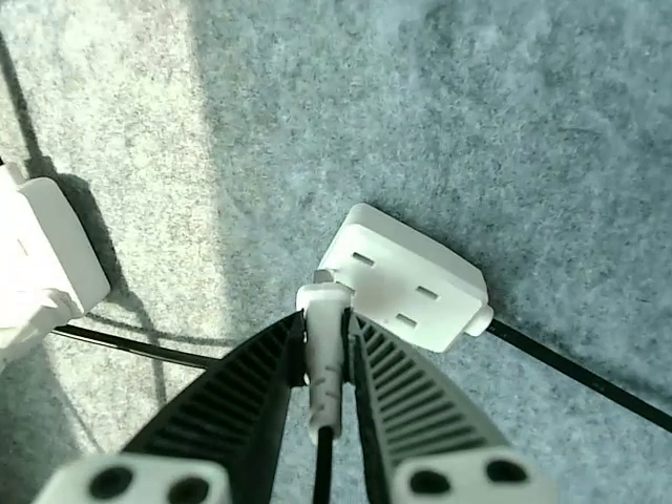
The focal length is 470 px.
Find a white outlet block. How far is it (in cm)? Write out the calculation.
Position in the image: (415, 281)
Endpoints: (331, 240), (486, 328)
Span in pixels = √((486 − 331)² + (328 − 240)²) = 178 px
Physical span ≈ 5.9 cm
Distance from the camera = focal length × physical span ÷ span in pixels = 470 × 5.9 ÷ 178 = 15.6 cm
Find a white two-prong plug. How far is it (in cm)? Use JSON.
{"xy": [323, 307], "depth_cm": 13.3}
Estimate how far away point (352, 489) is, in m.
0.210
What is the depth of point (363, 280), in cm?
14.5
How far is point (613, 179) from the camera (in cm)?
14.2
